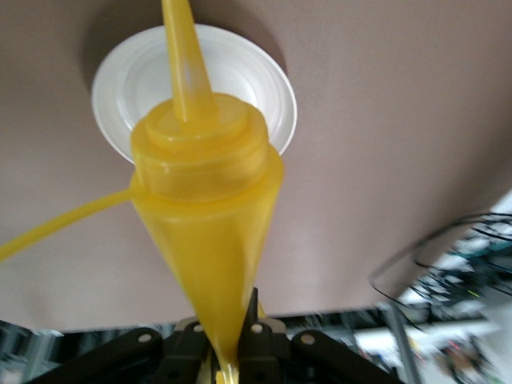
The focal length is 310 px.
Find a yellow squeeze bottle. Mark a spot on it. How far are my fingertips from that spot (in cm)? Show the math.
Where the fingertips would meet: pixel (237, 306), depth ~ 16.4 cm
Yellow squeeze bottle: pixel (206, 180), depth ~ 7.8 cm
Ahead = object depth - fingertip depth = 7.8 - 16.4 = -8.6 cm
Right of the fingertips ~ -0.2 cm
Down from the fingertips ~ -6.3 cm
Total distance = sqrt(ahead**2 + right**2 + down**2) = sqrt((-8.6)**2 + (-0.2)**2 + (-6.3)**2) = 10.7 cm
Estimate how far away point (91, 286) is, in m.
0.743
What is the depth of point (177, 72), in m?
0.078
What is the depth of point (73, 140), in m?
0.351
